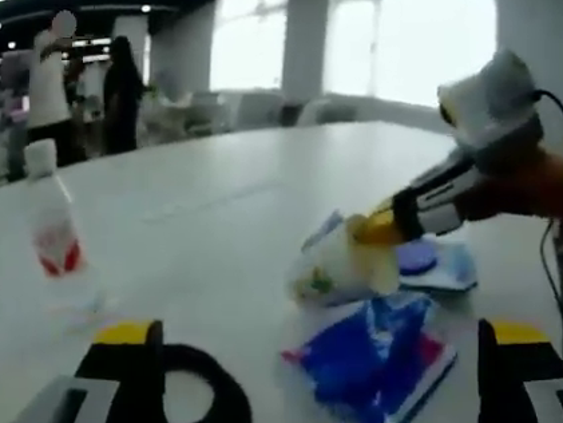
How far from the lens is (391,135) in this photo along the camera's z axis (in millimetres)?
1319

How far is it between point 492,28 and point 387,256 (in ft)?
7.919

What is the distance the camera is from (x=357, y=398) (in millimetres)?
154

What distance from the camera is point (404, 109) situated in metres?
2.241

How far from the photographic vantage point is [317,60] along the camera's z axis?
9.000ft

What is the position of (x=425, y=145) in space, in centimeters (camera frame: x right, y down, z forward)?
(67.2, -31.2, 118.4)

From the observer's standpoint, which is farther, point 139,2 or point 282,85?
point 139,2

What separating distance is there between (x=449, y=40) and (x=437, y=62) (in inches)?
9.05

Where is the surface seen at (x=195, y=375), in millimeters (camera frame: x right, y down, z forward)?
(-72, 130, 193)

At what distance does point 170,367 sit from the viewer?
19.4 centimetres

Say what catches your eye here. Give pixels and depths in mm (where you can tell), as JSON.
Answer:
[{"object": "coiled black cable", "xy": [202, 403]}, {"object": "clear plastic bottle", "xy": [50, 224]}, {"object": "paper cup", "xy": [340, 265], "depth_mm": 203}, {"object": "smaller blue-and-white packet", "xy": [440, 265], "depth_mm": 304}, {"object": "blue plastic packet", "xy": [372, 368], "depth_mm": 170}, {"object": "large white table", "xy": [281, 177], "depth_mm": 655}]

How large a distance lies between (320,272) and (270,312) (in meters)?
0.082

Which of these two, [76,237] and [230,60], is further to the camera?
[230,60]

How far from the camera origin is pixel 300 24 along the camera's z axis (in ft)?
9.015

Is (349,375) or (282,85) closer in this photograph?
(349,375)

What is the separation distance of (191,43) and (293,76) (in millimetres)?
2700

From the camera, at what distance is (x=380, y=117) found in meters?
2.445

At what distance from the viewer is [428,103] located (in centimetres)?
207.2
